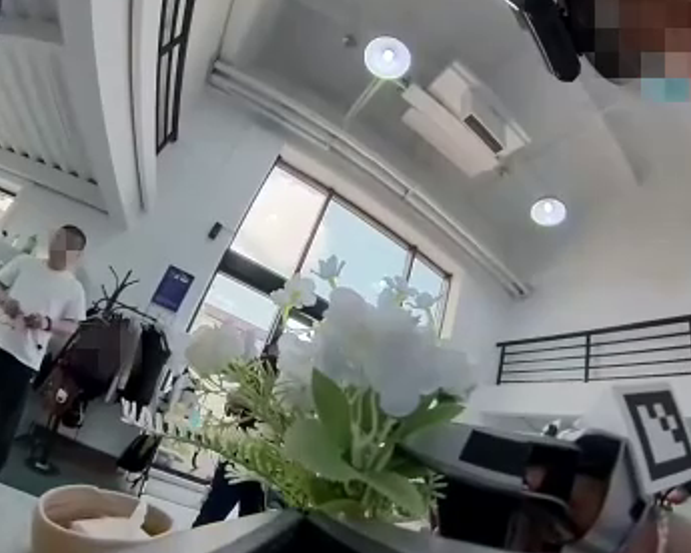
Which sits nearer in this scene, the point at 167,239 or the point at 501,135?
the point at 167,239

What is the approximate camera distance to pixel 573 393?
3.803 m

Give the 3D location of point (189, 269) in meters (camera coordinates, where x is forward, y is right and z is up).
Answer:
(3.059, -1.670, 0.136)

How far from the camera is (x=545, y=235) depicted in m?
5.663

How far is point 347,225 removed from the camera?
4.791 m

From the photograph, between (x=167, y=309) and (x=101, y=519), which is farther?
(x=167, y=309)

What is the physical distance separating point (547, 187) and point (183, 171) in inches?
219.21

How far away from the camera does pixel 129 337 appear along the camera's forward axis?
2.202m

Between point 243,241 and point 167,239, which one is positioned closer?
point 167,239

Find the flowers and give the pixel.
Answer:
(361, 389)

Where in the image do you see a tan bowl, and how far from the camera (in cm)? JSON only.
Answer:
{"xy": [101, 527], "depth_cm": 22.0}

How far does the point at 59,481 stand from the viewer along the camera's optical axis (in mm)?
1271

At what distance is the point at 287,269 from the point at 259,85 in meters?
2.540

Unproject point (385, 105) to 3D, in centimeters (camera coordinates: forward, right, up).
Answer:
(460.5, 64.1, 261.6)

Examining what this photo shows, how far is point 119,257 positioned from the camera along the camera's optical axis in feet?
8.858

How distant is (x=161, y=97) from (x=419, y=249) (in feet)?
14.027

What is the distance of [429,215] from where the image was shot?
4951 millimetres

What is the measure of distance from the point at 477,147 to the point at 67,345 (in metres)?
5.361

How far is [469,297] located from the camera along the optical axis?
530.2cm
